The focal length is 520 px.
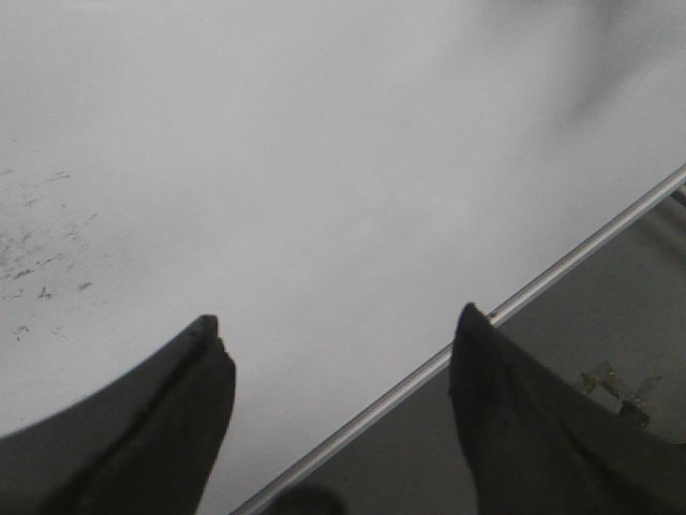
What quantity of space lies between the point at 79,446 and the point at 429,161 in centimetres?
31.8

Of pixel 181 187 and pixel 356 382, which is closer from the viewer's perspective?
pixel 181 187

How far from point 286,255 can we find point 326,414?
0.461 ft

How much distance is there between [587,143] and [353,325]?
231 millimetres

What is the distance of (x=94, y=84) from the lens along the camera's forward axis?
26.4 cm

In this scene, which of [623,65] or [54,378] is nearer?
[54,378]

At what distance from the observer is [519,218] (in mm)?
412

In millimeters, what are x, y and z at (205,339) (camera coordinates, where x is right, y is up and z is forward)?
(-27, -21, 103)

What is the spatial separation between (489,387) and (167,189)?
24.2cm

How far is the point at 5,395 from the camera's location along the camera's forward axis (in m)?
0.301

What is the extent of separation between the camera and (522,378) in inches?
3.44

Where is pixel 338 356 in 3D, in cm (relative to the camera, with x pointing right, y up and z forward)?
(-0.4, -9.1, 39.0)

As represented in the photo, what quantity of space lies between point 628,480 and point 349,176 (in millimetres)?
288

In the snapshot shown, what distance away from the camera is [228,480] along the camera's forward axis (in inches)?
15.28

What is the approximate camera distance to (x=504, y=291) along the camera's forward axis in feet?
1.424

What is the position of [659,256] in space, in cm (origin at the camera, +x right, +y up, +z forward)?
(68.6, -5.1, 115.1)

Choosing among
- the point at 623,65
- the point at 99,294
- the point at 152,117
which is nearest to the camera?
the point at 152,117

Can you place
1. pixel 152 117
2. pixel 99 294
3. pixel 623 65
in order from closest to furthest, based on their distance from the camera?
1. pixel 152 117
2. pixel 99 294
3. pixel 623 65

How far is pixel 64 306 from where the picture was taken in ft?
0.976

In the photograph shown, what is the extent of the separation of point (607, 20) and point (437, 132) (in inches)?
5.96

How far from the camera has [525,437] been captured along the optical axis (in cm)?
8.3

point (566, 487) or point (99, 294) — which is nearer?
point (566, 487)

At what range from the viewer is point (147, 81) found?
0.274 m
